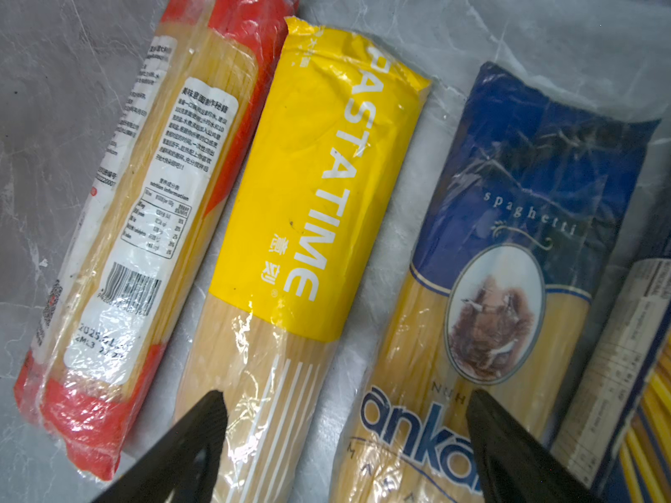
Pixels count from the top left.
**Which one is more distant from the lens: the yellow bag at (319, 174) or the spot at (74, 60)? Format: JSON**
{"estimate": "spot at (74, 60)"}

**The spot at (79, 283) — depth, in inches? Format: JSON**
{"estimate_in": 6.5}

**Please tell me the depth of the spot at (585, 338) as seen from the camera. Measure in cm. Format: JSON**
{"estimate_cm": 13.0}

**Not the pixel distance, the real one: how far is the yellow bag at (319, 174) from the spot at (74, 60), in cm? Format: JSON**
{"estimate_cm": 24.4}

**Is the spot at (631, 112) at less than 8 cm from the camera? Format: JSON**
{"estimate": false}

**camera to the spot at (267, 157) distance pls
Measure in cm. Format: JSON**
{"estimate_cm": 14.8}

